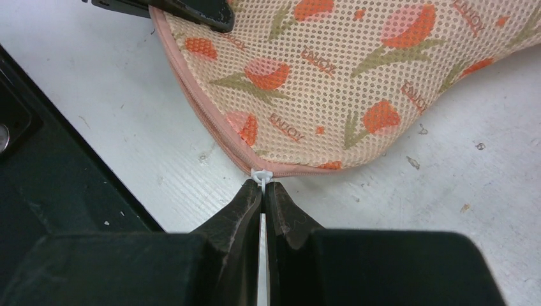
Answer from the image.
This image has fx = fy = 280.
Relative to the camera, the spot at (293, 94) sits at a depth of 16.5 cm.
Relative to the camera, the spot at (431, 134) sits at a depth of 18.9 cm.
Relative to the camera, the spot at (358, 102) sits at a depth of 15.6 cm.
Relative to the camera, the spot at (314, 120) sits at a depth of 15.7 cm.
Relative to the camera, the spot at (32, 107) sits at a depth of 24.4 cm.
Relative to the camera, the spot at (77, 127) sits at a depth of 23.5 cm.
